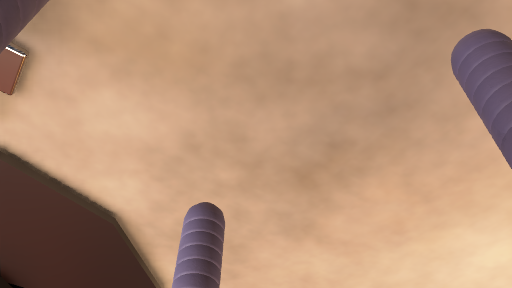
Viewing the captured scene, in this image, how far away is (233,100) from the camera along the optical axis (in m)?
0.226

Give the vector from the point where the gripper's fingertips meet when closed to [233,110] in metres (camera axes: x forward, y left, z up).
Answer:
(0.091, 0.012, -0.003)

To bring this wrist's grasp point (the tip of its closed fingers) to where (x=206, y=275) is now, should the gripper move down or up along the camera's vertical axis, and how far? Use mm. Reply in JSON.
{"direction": "down", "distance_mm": 66}

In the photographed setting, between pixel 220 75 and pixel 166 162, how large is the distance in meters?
0.071

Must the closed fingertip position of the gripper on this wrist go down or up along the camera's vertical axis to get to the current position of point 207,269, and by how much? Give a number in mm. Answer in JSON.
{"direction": "down", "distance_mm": 65}

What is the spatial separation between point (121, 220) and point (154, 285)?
7.1 cm

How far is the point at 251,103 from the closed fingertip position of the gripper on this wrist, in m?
0.088

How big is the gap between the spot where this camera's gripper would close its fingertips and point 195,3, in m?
0.072

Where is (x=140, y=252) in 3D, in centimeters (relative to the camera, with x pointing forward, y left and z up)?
(31.8, 8.6, -8.0)

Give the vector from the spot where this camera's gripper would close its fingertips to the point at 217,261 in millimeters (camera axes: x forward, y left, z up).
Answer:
(17, 14, -63)

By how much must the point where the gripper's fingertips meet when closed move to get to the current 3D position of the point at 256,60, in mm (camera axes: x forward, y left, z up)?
(71, 0, 20)

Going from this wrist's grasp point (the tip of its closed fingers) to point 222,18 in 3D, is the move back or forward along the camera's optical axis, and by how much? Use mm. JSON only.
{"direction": "forward", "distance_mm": 56}

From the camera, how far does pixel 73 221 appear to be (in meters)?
0.282

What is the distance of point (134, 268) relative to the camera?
0.318 m

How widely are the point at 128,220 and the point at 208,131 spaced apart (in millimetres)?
100

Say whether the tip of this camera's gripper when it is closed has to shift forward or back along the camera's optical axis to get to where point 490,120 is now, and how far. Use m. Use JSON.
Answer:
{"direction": "back", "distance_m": 0.036}

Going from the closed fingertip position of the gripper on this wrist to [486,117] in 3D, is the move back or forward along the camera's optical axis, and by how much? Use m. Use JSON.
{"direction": "back", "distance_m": 0.034}

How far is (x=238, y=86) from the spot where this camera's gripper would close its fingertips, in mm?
82

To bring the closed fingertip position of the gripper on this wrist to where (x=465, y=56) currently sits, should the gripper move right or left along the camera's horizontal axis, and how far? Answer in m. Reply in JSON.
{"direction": "right", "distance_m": 0.058}

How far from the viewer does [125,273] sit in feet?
1.058
